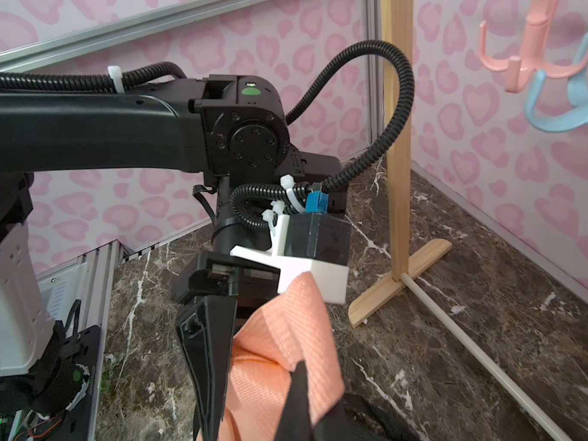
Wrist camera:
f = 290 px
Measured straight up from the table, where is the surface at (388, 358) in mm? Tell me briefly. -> It's 0 mm up.
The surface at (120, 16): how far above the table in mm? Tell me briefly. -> It's 400 mm up.
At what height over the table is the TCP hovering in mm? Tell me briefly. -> The tips are 354 mm up.
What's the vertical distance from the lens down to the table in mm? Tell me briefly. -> It's 454 mm up.
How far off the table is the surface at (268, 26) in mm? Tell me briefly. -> It's 322 mm up.
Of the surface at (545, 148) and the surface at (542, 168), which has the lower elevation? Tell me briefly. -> The surface at (542, 168) is lower.
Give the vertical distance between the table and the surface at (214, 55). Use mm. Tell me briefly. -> Its height is 302 mm.
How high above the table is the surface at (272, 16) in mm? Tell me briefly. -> Its height is 336 mm.
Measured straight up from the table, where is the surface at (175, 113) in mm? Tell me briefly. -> It's 378 mm up.
